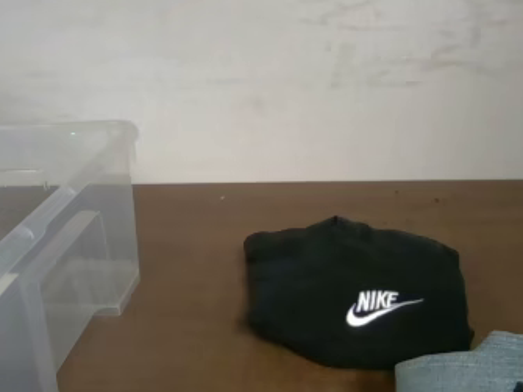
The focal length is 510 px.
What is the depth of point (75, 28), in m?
0.562
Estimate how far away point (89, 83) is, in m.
0.593
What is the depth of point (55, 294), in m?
0.315
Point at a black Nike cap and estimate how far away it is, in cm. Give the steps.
Pixel: (356, 294)
Edges: (247, 292), (466, 292)
Apparent size = 466 - 247 = 219 px
Real size ≈ 15.9 cm
Distance from the camera = focal length × real size / apparent size = 510 × 15.9 / 219 = 37.0 cm
